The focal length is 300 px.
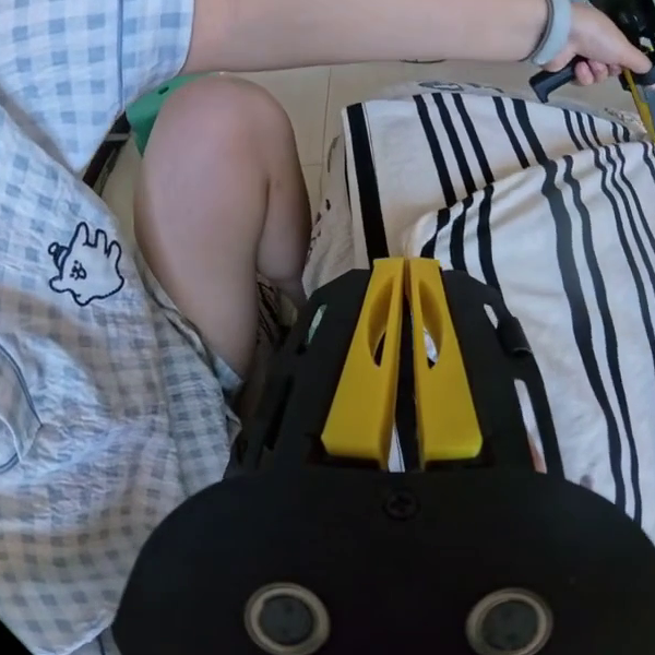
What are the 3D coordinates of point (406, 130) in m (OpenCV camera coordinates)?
(0.062, -0.169, 0.221)

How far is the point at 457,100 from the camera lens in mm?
217

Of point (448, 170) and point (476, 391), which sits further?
point (448, 170)

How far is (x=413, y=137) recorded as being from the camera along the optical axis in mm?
219

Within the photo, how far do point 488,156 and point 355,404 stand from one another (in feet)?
0.799

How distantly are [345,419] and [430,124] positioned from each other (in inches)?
10.21

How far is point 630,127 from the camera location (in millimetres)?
189

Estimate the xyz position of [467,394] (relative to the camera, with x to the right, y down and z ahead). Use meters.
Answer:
(0.032, 0.017, 0.067)

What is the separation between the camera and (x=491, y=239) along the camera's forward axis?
0.183 meters

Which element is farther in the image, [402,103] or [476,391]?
[402,103]

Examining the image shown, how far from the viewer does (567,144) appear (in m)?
0.199

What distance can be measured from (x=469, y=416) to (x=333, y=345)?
4.0cm

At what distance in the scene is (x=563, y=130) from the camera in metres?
0.201

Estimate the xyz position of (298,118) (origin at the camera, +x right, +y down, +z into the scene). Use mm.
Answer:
(-137, -711, 917)

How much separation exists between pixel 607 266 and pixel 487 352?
7.90 inches

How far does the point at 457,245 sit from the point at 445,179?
2.52 inches

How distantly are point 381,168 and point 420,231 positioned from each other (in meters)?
0.077

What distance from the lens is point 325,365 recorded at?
81 millimetres

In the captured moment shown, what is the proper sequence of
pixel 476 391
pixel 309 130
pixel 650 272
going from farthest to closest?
pixel 309 130, pixel 650 272, pixel 476 391

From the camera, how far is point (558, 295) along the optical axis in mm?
172

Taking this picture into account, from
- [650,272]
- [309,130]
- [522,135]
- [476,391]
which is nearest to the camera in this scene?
[476,391]

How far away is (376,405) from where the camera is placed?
2.81 inches
